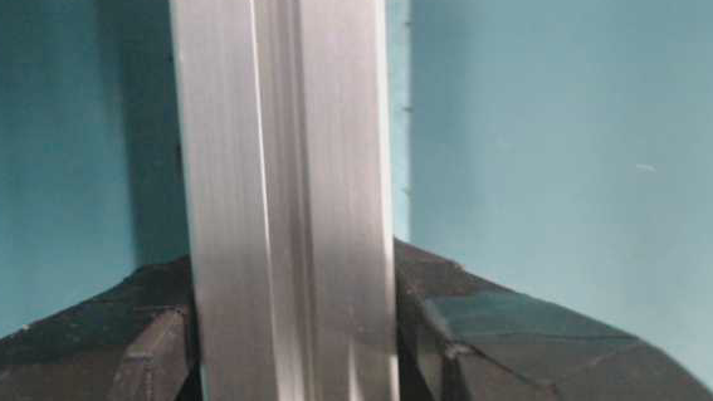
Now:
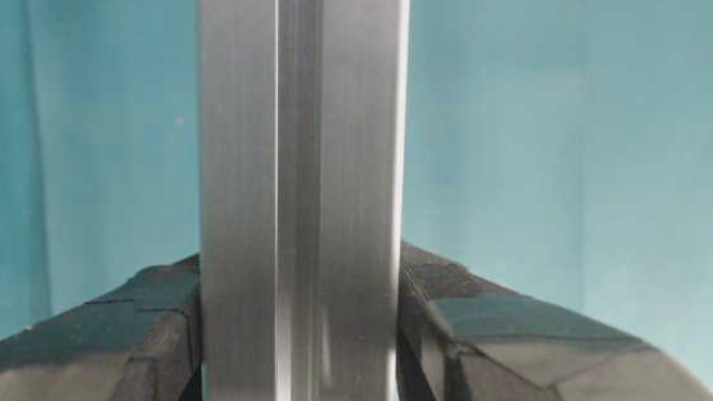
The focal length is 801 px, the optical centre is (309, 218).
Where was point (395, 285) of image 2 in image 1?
moved
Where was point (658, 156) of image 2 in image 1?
out of view
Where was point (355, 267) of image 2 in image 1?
moved
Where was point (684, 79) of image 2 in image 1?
out of view
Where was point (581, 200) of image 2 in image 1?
out of view
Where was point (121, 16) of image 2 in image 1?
out of view
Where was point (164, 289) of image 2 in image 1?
on the gripper
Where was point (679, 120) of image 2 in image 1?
out of view
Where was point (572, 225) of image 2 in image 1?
out of view
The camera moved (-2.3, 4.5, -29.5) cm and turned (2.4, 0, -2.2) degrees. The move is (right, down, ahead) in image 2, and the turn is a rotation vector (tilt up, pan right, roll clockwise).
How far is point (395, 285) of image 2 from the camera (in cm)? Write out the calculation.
Same point in image 1: it moved, so can't triangulate
Depth by eye ≈ 12.0 cm
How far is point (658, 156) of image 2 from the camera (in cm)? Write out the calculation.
Same point in image 1: out of view, so can't triangulate
Depth by eye ≈ 42.3 cm
